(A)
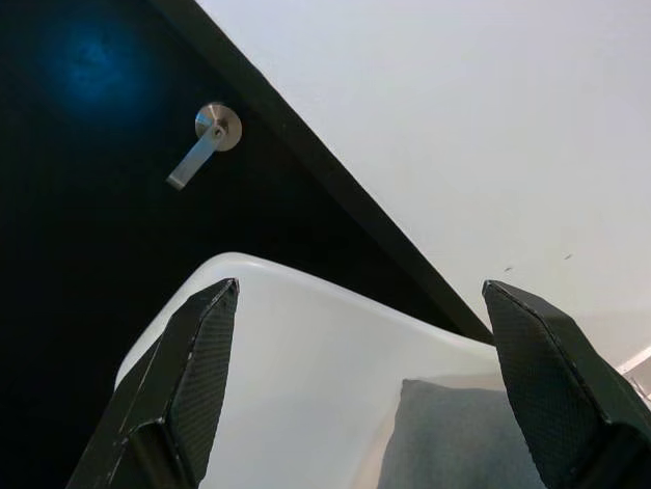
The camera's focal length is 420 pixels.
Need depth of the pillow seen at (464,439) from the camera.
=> About 46.6cm
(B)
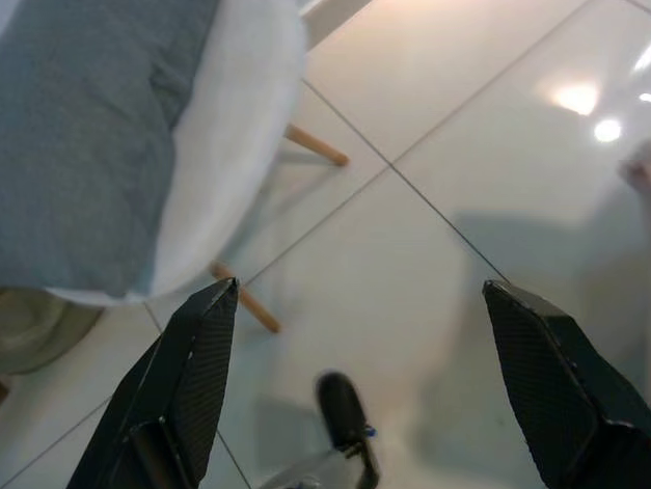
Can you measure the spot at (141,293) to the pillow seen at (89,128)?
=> About 17.7cm
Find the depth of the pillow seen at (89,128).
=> About 40.2cm
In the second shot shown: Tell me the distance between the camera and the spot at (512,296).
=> About 10.0cm
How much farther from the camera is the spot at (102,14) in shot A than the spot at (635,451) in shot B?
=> 40.3cm
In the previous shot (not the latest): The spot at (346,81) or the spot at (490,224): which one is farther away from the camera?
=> The spot at (490,224)
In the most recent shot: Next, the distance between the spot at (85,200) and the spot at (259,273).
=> About 49.5cm
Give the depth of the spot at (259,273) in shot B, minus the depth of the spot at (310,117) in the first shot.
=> 33.2cm
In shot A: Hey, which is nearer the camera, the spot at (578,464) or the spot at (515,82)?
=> The spot at (578,464)
